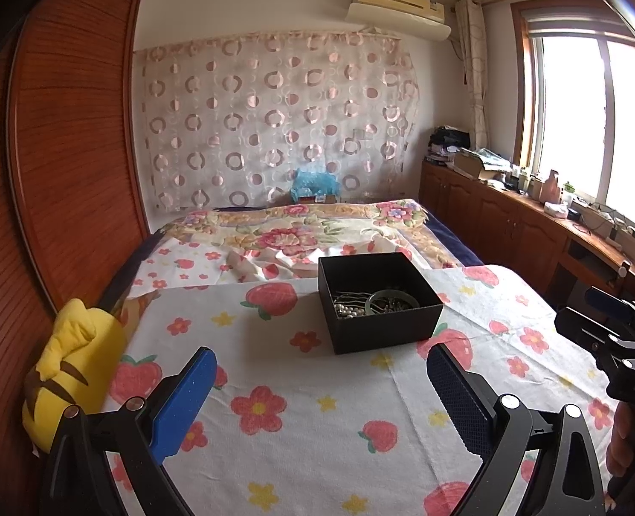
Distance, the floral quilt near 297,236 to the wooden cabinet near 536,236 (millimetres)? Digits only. 1289
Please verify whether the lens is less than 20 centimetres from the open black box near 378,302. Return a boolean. False
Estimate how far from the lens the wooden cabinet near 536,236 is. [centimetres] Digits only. 105.6
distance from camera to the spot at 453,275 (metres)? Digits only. 0.428
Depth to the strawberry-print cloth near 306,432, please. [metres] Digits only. 0.200
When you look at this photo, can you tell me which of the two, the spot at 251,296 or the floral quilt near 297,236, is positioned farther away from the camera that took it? floral quilt near 297,236
